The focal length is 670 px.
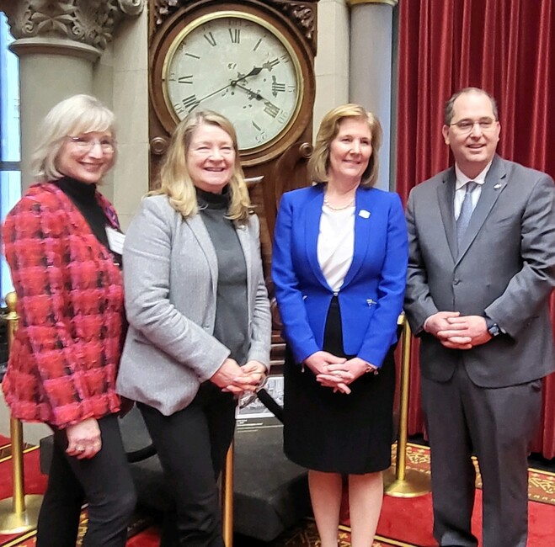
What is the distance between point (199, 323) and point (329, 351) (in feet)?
1.34

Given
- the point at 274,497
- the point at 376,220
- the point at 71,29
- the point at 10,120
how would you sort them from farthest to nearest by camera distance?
1. the point at 10,120
2. the point at 71,29
3. the point at 274,497
4. the point at 376,220

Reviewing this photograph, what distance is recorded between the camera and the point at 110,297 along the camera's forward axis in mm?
1561

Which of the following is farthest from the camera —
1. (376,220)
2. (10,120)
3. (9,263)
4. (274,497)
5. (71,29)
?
(10,120)

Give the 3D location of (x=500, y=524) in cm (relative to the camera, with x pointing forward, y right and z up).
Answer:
(184, 61, -69)

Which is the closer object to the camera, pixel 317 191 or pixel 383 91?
pixel 317 191

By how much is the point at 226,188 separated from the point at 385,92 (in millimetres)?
1710

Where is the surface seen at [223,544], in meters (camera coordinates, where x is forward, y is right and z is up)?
(1.64, -0.13, -0.66)

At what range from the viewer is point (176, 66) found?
113 inches

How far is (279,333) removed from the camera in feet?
9.74

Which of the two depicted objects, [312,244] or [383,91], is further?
[383,91]

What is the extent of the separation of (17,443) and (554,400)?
2.30 meters

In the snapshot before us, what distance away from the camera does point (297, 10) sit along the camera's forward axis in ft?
9.48

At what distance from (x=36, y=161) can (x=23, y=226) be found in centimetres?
21

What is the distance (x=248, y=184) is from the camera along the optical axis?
114 inches

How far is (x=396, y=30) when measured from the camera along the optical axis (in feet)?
11.5

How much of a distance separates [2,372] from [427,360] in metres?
2.44

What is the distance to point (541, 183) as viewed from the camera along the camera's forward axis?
179 centimetres

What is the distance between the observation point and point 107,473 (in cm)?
153

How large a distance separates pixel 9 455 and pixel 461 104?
2.49m

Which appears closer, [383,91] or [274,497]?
[274,497]

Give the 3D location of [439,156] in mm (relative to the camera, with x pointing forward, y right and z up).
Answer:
(3188, 765, 552)

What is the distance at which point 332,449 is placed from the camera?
1835mm
